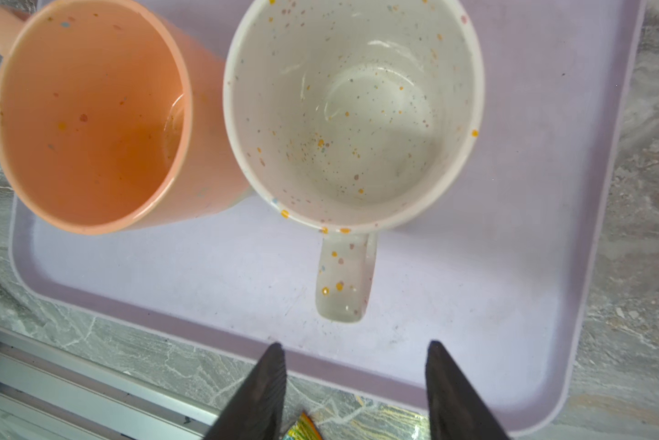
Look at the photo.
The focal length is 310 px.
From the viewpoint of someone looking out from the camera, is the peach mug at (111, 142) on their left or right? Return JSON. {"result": "left"}
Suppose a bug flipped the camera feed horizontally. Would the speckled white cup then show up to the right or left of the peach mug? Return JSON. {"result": "left"}
